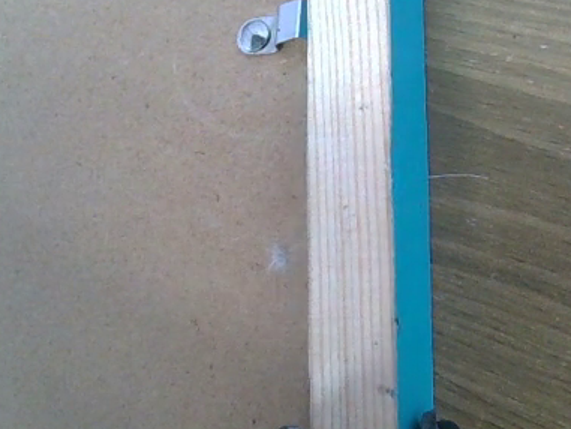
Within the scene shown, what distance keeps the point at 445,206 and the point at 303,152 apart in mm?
28

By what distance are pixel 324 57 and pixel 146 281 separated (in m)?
0.06

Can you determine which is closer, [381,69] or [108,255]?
[381,69]

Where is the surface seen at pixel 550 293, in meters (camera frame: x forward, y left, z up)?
(0.090, -0.043, -0.013)

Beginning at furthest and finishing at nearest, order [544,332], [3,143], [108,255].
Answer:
[3,143] > [108,255] > [544,332]

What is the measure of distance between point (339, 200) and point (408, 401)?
3.2 centimetres

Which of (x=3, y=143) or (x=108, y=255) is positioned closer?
(x=108, y=255)

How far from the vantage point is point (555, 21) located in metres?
0.10

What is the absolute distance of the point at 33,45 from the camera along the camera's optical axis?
0.15 m

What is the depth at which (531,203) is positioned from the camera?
0.09 m

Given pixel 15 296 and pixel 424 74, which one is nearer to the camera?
pixel 424 74

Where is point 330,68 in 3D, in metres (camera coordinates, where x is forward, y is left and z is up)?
(0.094, -0.007, 0.023)

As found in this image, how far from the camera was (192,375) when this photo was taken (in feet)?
0.38

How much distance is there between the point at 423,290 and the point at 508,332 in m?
0.02

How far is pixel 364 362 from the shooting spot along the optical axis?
0.276 feet

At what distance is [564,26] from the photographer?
0.10 m

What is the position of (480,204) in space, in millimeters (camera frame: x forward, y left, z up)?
(99, -34, 2)

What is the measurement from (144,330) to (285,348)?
33 millimetres

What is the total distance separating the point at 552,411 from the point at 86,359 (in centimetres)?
9.5

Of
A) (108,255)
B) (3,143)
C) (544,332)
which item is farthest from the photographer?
(3,143)

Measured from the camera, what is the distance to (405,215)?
0.296 ft

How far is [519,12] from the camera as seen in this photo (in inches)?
3.97

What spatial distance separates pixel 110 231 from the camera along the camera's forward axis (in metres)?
0.13
